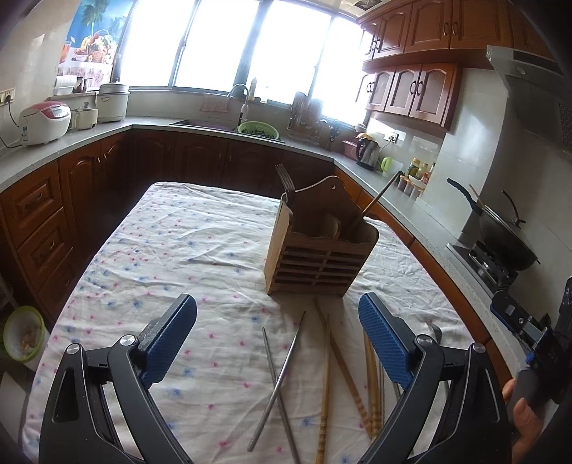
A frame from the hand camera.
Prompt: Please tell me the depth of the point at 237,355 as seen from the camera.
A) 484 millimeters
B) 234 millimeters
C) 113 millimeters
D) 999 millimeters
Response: B

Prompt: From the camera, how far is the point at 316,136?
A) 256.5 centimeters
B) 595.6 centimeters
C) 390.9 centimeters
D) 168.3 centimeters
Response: D

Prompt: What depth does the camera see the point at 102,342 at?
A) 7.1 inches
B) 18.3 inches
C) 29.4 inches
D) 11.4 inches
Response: A

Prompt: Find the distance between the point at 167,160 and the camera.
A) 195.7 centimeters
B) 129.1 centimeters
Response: B

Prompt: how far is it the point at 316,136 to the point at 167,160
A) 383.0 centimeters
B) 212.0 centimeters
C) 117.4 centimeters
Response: C

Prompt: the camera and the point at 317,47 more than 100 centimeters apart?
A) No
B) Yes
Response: B

